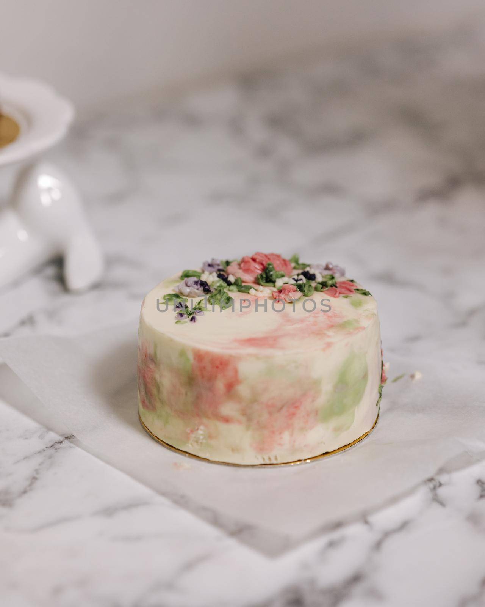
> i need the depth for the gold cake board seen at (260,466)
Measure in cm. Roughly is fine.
I'd say 67 centimetres.
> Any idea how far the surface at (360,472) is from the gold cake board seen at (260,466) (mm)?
Around 53 millimetres.
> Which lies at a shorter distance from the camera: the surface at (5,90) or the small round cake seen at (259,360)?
The small round cake seen at (259,360) is in front.
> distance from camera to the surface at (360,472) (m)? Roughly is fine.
I'd say 0.66 metres.
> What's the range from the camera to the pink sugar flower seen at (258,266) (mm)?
About 733 millimetres from the camera.
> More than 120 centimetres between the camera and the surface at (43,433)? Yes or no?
no
